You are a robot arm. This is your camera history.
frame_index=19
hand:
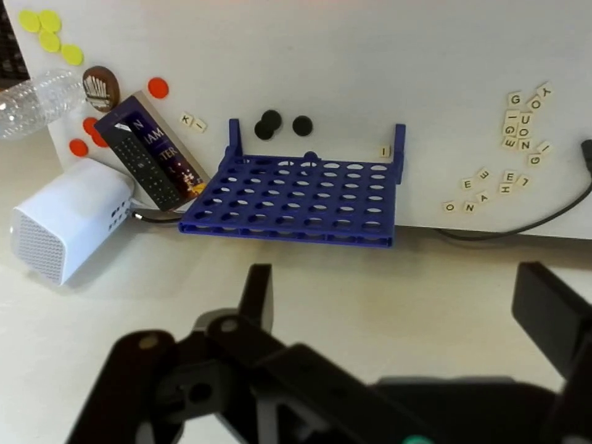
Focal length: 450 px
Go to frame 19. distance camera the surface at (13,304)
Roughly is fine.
about 72 centimeters
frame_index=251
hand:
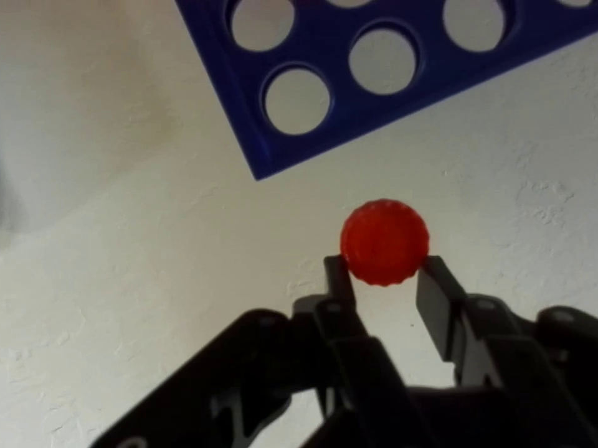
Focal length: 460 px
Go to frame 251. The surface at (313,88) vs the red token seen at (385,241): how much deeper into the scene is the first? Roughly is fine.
about 18 centimeters
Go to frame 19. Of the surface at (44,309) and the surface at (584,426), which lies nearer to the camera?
the surface at (584,426)
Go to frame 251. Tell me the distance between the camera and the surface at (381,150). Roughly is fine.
about 35 centimeters
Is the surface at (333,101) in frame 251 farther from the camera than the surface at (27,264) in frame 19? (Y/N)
N
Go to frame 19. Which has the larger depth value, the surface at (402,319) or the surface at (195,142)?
the surface at (195,142)
